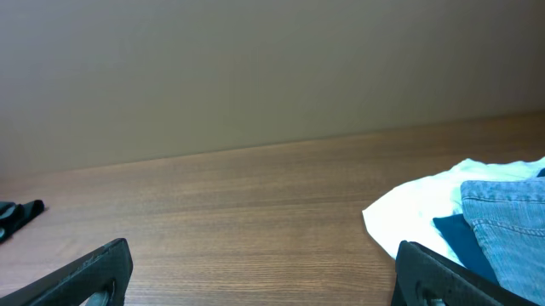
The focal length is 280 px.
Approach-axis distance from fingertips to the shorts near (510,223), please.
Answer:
6.2 inches
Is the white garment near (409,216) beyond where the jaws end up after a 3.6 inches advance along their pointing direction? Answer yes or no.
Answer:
Yes
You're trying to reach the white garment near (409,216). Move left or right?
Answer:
Right
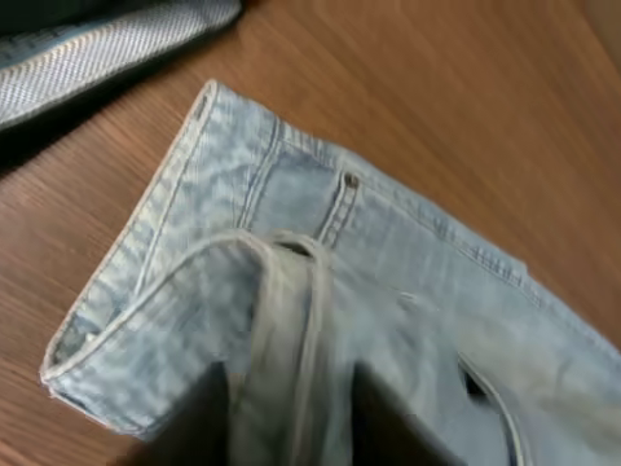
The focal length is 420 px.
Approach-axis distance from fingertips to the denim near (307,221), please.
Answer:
5.6 inches
